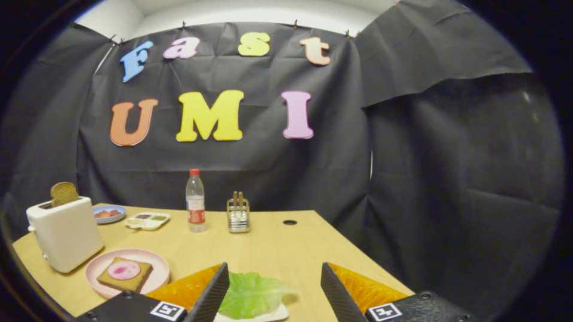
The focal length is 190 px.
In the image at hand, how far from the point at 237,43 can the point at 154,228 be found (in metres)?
1.207

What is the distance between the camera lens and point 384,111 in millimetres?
869

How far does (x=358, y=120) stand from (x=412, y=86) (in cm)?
41.2

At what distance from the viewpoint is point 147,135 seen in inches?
32.88

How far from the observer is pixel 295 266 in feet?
1.183

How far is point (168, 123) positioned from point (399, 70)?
1.207 metres

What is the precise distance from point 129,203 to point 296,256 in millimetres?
970

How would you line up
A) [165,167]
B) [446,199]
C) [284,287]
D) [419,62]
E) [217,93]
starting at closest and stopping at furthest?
[284,287] → [446,199] → [419,62] → [165,167] → [217,93]

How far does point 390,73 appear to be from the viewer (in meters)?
0.768

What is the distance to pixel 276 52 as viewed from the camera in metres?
1.001

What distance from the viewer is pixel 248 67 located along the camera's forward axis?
97.1 cm

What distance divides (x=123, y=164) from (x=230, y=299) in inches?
40.22

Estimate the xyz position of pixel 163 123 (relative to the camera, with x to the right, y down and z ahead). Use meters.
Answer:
(-0.654, -0.249, 0.865)

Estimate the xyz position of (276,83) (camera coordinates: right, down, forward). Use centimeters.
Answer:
(-5.3, -50.0, 99.9)

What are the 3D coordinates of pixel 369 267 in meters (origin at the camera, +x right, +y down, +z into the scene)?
(0.185, 0.261, 0.329)

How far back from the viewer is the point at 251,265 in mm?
362

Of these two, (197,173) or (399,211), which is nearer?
(197,173)

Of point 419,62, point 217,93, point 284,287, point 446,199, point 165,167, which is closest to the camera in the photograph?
point 284,287

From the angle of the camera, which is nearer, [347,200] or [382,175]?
[382,175]

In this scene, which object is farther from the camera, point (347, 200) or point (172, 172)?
point (347, 200)

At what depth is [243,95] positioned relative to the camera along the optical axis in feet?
3.176

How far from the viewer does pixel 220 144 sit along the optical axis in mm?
937

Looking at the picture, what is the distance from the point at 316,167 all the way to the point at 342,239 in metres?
0.566
